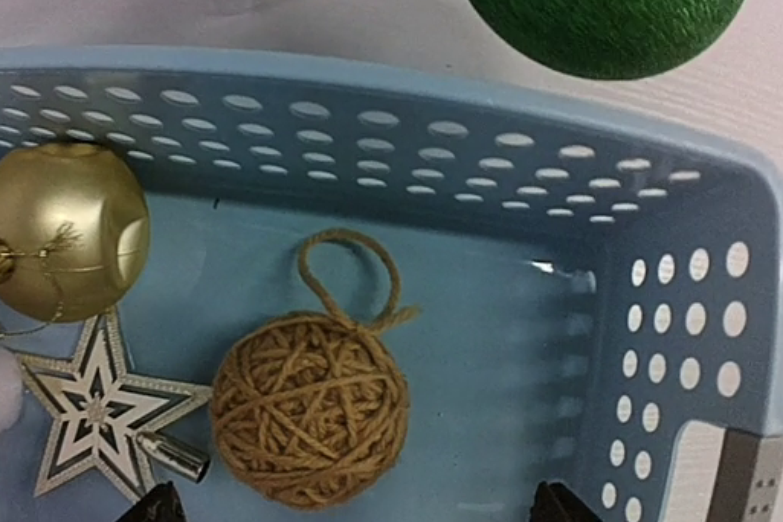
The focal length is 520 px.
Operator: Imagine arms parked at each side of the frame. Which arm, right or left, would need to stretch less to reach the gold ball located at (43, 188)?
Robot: Left.
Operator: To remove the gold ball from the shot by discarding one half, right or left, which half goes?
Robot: Left.
